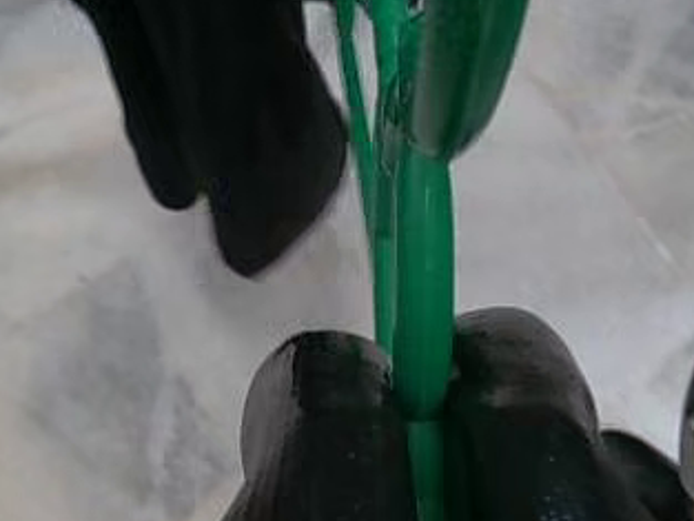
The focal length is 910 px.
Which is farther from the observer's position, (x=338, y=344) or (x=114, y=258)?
(x=114, y=258)

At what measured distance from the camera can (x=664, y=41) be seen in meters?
1.00

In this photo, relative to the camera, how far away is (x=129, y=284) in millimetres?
860

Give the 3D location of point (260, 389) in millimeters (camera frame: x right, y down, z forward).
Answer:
(-8, 12, 85)

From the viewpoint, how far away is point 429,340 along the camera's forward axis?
0.265 ft

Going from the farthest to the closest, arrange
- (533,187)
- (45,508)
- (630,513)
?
(533,187), (45,508), (630,513)

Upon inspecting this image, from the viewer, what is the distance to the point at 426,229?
0.08 metres

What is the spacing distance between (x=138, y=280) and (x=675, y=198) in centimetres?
54.3

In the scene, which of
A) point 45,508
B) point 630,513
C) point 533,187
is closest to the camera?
point 630,513

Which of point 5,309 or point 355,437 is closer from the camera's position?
point 355,437

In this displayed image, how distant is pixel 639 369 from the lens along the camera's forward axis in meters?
0.85

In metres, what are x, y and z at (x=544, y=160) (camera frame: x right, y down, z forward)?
(0.206, -0.104, 0.950)

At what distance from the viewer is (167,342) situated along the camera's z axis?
0.84 meters

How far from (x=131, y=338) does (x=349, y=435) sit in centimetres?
79.8

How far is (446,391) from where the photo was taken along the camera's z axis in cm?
8.2

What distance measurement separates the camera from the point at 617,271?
898mm

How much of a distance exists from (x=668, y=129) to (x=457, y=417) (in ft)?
3.13

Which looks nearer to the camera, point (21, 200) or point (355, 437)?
point (355, 437)

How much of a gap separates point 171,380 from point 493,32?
2.610 ft

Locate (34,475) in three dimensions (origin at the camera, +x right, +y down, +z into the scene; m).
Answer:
(-0.279, 0.192, 0.801)

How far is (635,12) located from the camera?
40.10 inches

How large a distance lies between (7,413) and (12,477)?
0.06 meters

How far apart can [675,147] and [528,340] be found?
3.066ft
